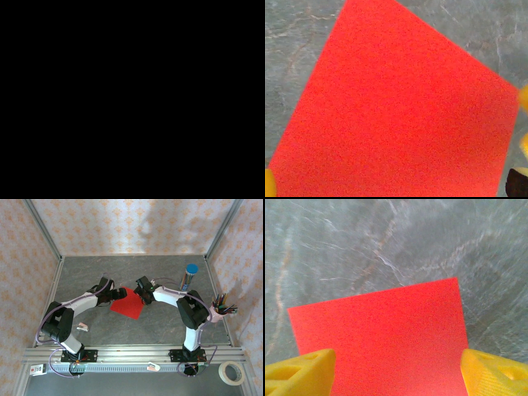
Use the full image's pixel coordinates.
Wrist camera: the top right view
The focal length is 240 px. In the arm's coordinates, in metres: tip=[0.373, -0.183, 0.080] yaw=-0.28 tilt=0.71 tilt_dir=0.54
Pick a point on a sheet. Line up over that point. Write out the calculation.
Sheet: at (394, 128)
Spot straight below the gripper: (336, 152)
Gap right in the image ≈ 0.042 m
Gap up in the image ≈ 0.012 m
Image right, in the arm's axes = (cos(yaw), sin(yaw)) = (cos(-0.28), sin(-0.28)) = (0.961, -0.276)
Image up, in the arm's axes = (-sin(yaw), cos(yaw)) = (0.276, 0.961)
Move = gap right × image right + gap up × image up = 0.042 × (0.961, -0.276) + 0.012 × (0.276, 0.961) = (0.044, 0.000) m
Target = tip + move = (0.373, -0.183) + (0.044, 0.000) = (0.417, -0.183) m
Length of the move = √(0.044² + 0.000²) = 0.044 m
Lined up before the move (within 0.02 m)? 0.044 ≥ 0.02, so no
